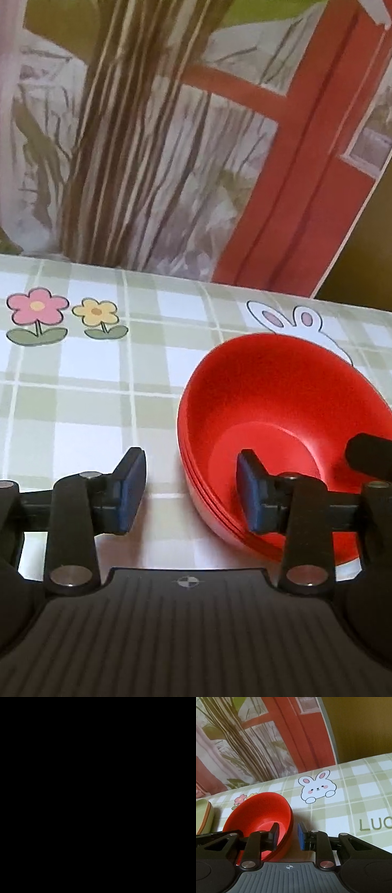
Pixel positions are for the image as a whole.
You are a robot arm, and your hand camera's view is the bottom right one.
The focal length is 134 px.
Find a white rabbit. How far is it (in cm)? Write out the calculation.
Position in the image: (317, 787)
Edge pixels: (301, 791), (333, 783)
Size in the image = sqrt((333 - 301)^2 + (791 - 783)^2) = 33 px
Real size: about 6.9 cm
Distance = focal length * real size / size in the image = 134 * 6.9 / 33 = 28.0 cm
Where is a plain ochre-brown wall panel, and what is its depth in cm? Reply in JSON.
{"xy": [374, 714], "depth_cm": 24.5}
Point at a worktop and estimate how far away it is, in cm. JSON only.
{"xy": [374, 794], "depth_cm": 19.4}
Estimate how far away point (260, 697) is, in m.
0.231
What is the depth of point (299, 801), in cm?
25.8
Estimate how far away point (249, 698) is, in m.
0.233
